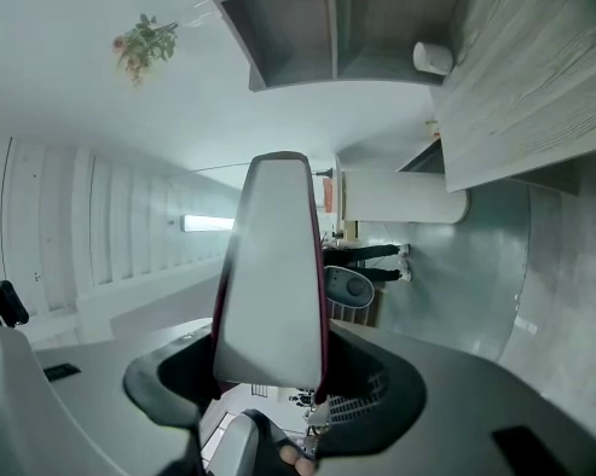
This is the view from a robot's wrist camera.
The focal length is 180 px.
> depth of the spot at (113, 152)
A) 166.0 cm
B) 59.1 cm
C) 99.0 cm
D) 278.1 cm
C
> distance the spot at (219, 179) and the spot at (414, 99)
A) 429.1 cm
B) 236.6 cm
B
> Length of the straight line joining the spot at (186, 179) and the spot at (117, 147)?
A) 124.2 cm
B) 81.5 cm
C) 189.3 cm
A
